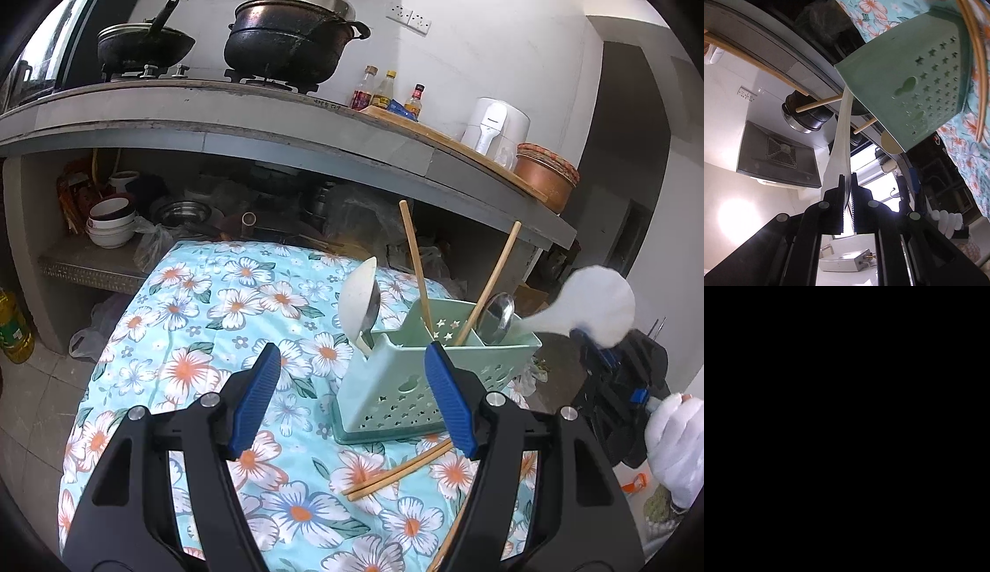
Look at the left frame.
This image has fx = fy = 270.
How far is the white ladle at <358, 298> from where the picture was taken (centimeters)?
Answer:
About 16.3 cm.
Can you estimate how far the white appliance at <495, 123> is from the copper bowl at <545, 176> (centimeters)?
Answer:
About 27.2 cm.
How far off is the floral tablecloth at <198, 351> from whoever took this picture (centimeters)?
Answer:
About 23.7 cm.
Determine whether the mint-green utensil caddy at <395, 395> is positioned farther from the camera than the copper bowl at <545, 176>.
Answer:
No.
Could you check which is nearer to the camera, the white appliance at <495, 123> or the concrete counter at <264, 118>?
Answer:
The concrete counter.
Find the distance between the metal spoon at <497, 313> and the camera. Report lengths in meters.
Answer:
About 0.233 m.
